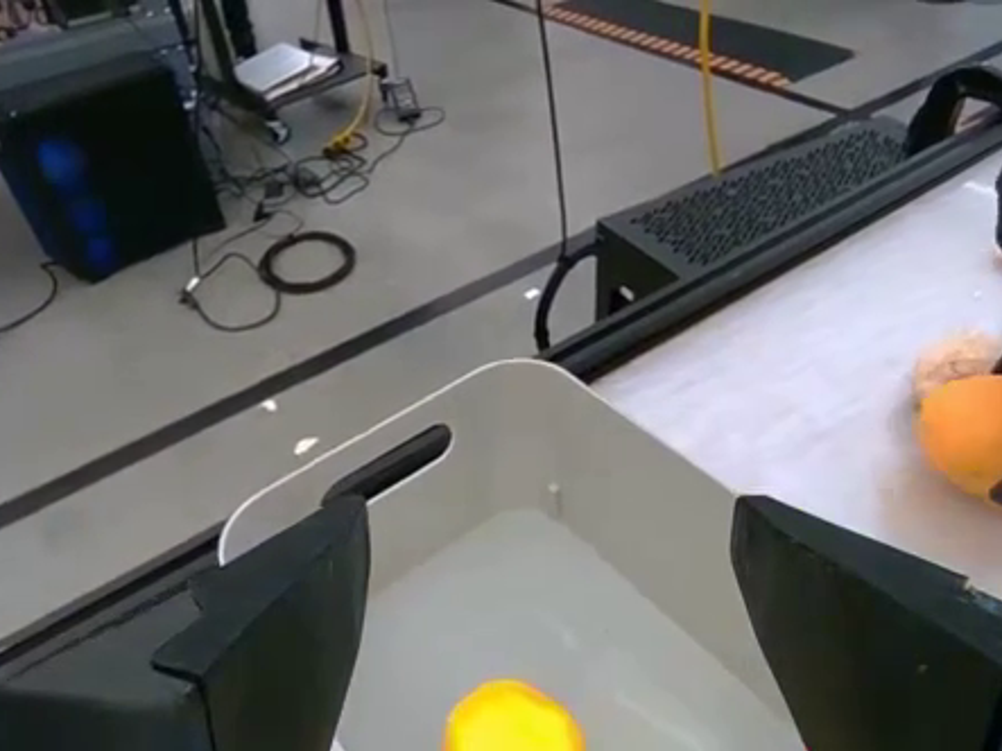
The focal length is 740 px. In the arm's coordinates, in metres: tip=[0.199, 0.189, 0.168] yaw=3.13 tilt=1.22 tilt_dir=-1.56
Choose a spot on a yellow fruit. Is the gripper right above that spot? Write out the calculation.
Yellow fruit: pixel (991, 419)
Where the gripper would land: below the image
Offset right in the image ≈ 0.191 m
Offset up in the image ≈ 0.156 m
Image right, in the arm's axes = (cos(yaw), sin(yaw)) = (cos(3.13), sin(3.13)) = (-1.000, 0.012)
Image up, in the arm's axes = (-sin(yaw), cos(yaw)) = (-0.012, -1.000)
Move = offset right · image right + offset up · image up = 0.191 · (-1.000, 0.012) + 0.156 · (-0.012, -1.000) = (-0.193, -0.154) m
Target = tip + move = (0.199, 0.189) + (-0.193, -0.154) = (0.006, 0.035) m
Distance to move = √((-0.193)² + (-0.154)²) = 0.247 m
Lined up (within 0.02 m)? 0.247 ≥ 0.02, so no
